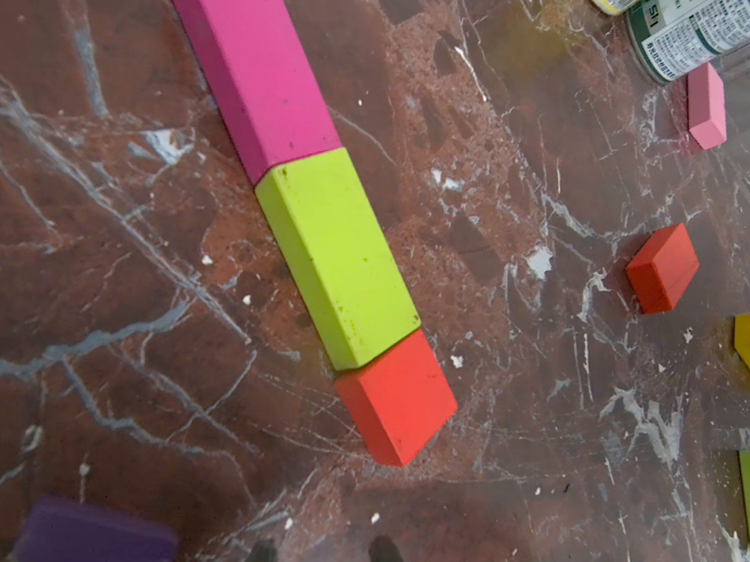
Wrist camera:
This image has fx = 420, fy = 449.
Q: What width must the gripper clear to close on the red block at (397, 395)?
A: approximately 3.2cm
Q: i need the depth for the lime green block at (310, 193)
A: approximately 12.4cm
Q: Quick check: width of the lime green block at (310, 193)?
A: approximately 3.2cm
Q: How long is the lime green block at (310, 193) please?
A: approximately 5.9cm
